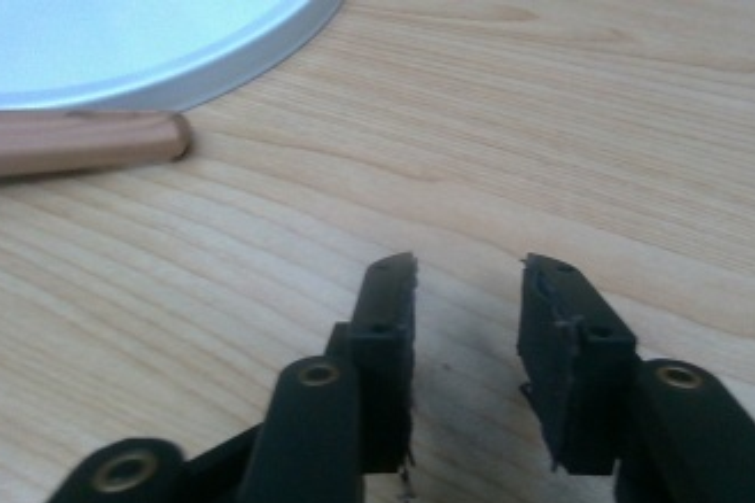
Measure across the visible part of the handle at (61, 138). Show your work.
Physical span ≈ 1.7 cm
Endpoints: (61, 111), (61, 171)
Span in pixels = 171 - 111 = 60 px
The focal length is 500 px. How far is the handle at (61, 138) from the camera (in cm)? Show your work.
Distance from the camera = focal length · physical span / span in pixels = 500 · 1.7 / 60 = 14.2 cm
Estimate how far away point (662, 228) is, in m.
0.137
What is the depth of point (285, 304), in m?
0.126
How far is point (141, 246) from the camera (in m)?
0.137
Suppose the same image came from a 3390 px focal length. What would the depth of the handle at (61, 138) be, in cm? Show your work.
Distance from the camera = focal length · physical span / span in pixels = 3390 · 1.7 / 60 = 96.0 cm
